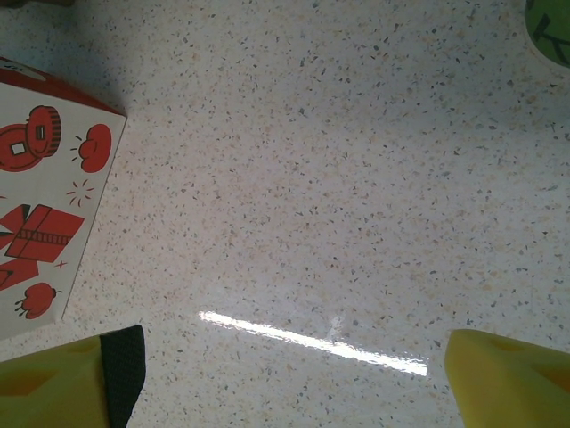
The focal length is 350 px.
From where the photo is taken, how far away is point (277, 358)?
251mm

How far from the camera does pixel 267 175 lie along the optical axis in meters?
0.245

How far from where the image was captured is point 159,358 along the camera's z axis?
29.1 centimetres

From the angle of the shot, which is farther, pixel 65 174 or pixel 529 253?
pixel 65 174

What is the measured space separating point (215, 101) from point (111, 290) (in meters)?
0.188

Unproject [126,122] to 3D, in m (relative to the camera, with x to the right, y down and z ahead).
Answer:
(-0.133, -0.079, 0.288)

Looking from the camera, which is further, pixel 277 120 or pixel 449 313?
pixel 277 120

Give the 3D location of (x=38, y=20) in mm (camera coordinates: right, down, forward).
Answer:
(-228, -181, 319)

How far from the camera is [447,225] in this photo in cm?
20.4

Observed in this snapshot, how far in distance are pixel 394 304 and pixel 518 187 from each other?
0.097 meters

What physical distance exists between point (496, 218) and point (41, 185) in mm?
305

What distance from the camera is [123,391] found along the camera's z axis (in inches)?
3.30

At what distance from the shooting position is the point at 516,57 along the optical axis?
0.612ft

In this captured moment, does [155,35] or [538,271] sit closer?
[538,271]

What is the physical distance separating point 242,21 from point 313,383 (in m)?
0.258

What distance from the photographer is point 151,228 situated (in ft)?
0.937

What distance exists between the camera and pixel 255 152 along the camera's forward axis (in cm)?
24.7
